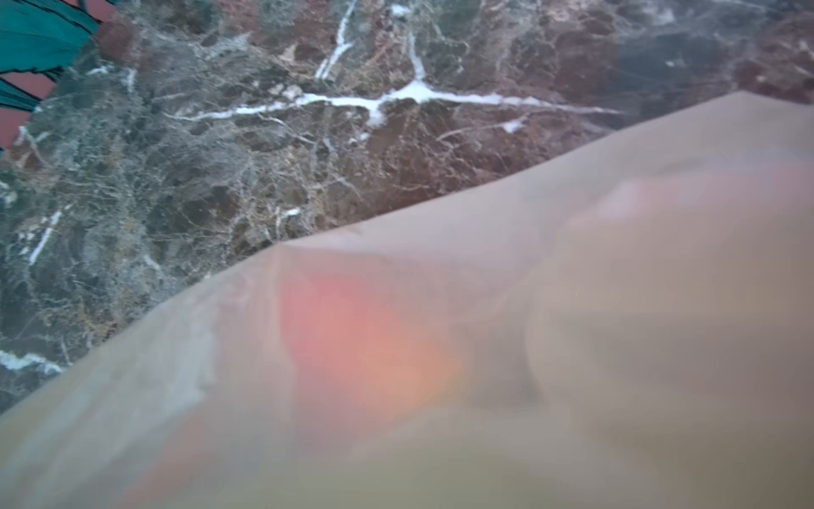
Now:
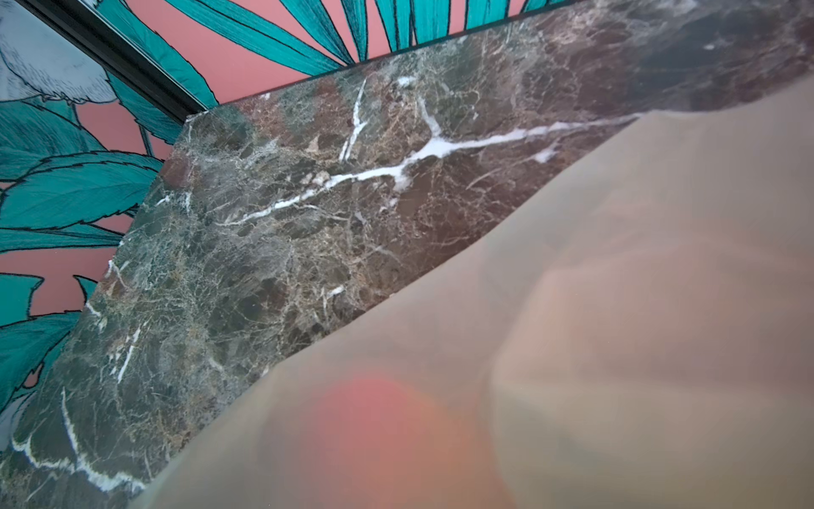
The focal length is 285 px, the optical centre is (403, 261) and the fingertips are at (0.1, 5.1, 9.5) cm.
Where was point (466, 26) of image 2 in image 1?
out of view
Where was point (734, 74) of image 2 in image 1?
[679, 95]
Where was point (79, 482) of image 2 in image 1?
out of view
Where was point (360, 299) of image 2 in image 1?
[314, 225]
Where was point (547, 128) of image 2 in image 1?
[521, 101]
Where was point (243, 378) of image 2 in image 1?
[181, 280]
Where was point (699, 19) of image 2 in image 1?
[670, 34]
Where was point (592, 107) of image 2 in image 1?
[563, 91]
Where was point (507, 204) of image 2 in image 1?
[469, 163]
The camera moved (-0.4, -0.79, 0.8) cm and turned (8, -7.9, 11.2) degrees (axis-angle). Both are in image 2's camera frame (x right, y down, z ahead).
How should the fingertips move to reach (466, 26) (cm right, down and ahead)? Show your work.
Same point in image 1: out of view, so can't triangulate
Depth by eye ≈ 22.5 cm
Right of the camera ≈ 5.0 cm
Down from the camera ≈ -17.3 cm
Offset = (right, down, depth) - fingertips = (5.0, -17.3, 22.5) - (0.1, 5.1, 9.5) = (4.9, -22.4, 13.0) cm
Is that point where the fingertips would close? no
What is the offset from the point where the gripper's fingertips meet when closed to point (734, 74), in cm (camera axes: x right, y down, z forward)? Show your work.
Same point in image 1: (679, 95)
Lens distortion: small, but non-square pixels can throw off triangulation
Depth by eye ≈ 11.3 cm
Right of the camera ≈ 13.2 cm
Down from the camera ≈ -6.9 cm
Offset = (right, down, depth) - fingertips = (13.2, -6.9, 11.3) - (0.1, 5.1, 9.5) = (13.1, -12.0, 1.8) cm
Is that point where the fingertips would close? no
